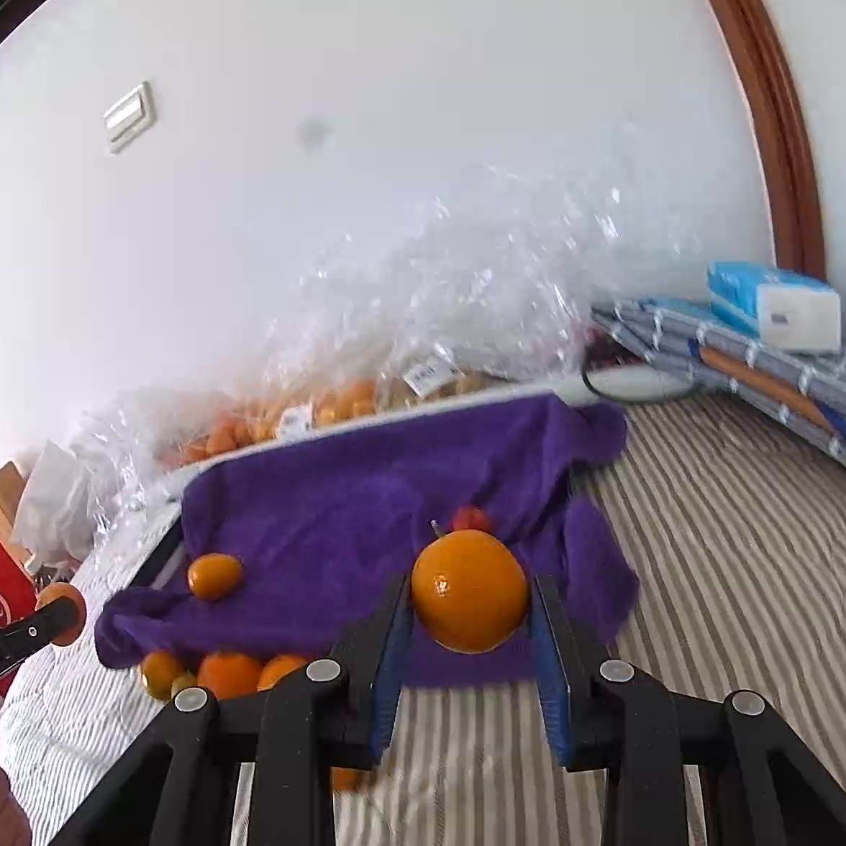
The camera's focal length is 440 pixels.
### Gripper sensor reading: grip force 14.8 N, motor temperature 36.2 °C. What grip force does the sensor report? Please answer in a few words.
14.8 N

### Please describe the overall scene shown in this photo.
A black two-jawed gripper is positioned over a striped fabric surface, with a round orange fruit between its jaws. Behind it lies a purple cloth with several small fruits on and near it, and clear plastic bags containing more produce rest against a white wall. A blue and white package sits on grey patterned fabric at the right.

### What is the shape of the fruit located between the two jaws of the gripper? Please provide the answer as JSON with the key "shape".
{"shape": "round"}

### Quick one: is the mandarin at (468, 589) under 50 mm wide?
Yes

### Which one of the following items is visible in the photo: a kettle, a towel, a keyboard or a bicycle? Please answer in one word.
Towel

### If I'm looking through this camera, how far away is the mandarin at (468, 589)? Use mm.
107 mm

